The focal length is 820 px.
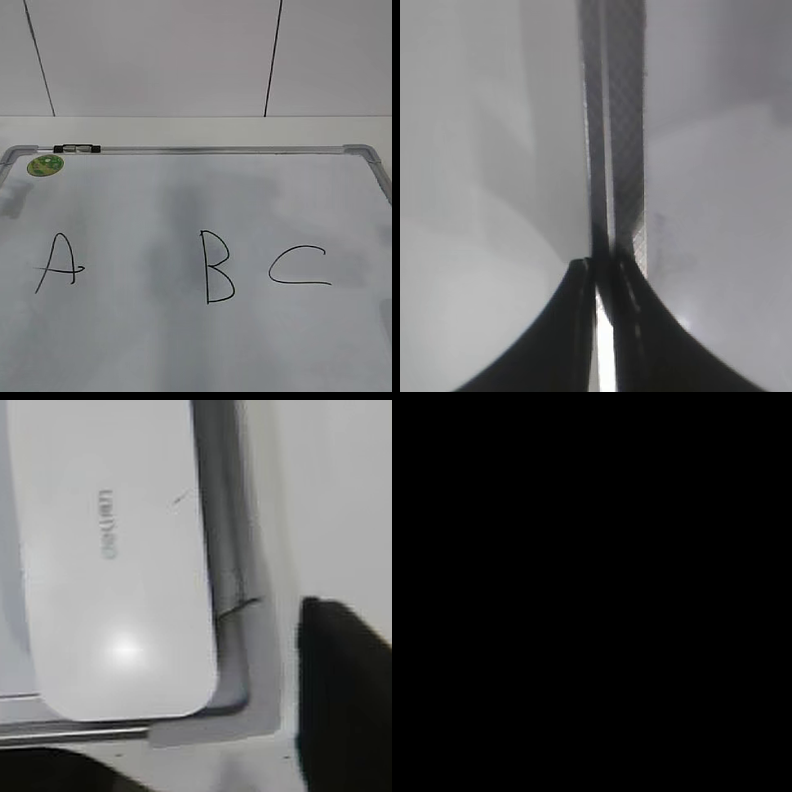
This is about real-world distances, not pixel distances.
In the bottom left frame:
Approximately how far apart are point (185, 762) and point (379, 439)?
14.1cm

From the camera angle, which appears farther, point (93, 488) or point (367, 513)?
point (367, 513)

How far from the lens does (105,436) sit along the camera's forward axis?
268mm

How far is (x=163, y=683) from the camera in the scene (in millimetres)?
281

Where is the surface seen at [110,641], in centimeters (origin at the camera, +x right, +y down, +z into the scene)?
(-2.9, 1.5, 27.7)

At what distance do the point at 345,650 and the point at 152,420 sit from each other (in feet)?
0.587

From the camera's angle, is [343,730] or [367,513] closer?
[343,730]

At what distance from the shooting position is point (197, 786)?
0.326 meters

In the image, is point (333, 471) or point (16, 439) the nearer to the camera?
point (16, 439)

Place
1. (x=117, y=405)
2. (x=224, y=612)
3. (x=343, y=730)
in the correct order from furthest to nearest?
(x=224, y=612), (x=117, y=405), (x=343, y=730)

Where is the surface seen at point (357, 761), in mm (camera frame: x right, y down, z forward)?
(18, 18, 98)

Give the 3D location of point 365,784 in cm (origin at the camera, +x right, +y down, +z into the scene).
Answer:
(1.8, 2.0, 9.6)

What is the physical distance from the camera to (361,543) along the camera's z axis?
31.0 cm

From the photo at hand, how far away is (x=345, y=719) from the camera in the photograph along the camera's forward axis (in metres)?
0.101

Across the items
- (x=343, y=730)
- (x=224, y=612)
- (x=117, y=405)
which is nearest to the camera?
(x=343, y=730)

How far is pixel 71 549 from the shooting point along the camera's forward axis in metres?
0.272

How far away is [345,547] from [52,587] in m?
0.110

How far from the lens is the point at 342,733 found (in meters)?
0.103

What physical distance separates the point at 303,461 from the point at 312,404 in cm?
2.1

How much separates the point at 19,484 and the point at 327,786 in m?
0.187

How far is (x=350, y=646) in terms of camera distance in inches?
4.10

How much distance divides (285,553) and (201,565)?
5.1cm

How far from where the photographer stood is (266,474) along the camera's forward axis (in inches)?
12.05
